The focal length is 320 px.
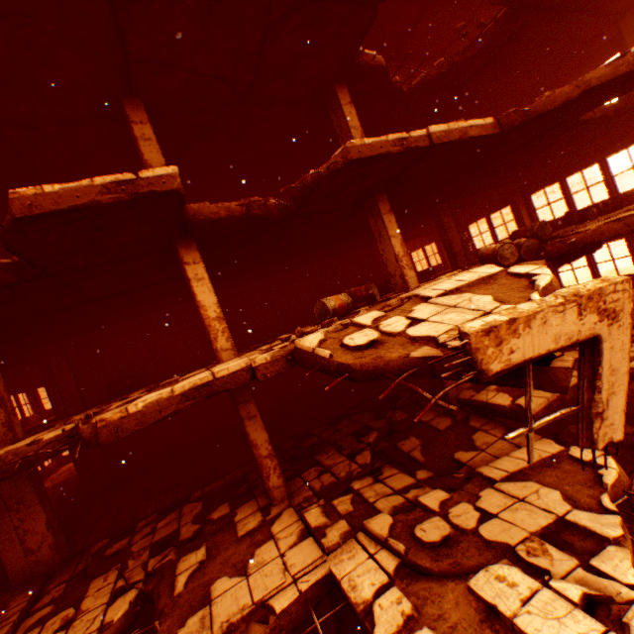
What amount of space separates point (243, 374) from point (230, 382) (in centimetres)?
21

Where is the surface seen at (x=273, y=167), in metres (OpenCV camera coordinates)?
(-1.52, -5.27, 11.20)

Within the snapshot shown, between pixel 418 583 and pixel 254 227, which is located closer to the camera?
pixel 418 583

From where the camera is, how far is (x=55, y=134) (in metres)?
6.59

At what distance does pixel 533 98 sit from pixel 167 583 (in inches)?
748

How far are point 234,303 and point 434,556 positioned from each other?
39.5 feet

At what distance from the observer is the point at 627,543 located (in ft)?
12.1

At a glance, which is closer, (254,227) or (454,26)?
(254,227)

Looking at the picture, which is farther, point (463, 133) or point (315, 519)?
point (463, 133)

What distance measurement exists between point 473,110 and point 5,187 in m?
15.3

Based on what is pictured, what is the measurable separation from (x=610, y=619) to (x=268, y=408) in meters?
12.4

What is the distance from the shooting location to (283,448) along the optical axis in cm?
934

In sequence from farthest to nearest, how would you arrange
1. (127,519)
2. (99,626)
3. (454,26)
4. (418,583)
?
(454,26) > (127,519) > (99,626) > (418,583)

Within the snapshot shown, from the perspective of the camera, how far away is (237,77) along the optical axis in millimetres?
6789

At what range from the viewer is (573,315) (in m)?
2.68

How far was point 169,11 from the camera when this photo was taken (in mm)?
5062

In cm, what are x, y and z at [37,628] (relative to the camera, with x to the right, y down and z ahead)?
(-482, 537, 546)

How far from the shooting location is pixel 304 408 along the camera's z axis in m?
12.3

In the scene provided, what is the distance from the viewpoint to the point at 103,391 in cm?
1212

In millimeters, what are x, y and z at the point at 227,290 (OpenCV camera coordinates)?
(-4021, -1177, 14219)

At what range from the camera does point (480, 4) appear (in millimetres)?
11398

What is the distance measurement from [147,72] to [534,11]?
384 inches

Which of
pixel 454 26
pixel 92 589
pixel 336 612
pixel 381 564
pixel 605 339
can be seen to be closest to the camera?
pixel 605 339
